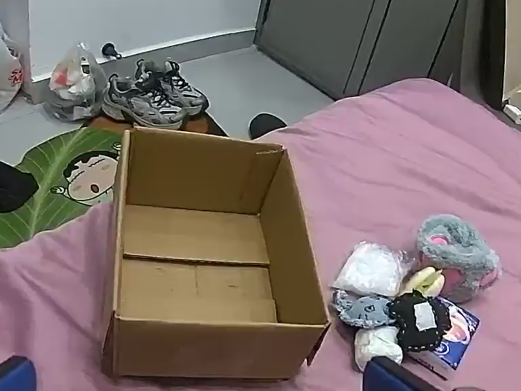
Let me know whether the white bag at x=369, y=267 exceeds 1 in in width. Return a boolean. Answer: true
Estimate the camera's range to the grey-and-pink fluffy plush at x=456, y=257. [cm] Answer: around 43.8 cm
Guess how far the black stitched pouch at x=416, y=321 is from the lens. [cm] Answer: around 40.5 cm
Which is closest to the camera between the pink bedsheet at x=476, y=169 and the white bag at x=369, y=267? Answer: the white bag
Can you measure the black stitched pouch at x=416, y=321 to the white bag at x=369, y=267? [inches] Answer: around 3.1 in
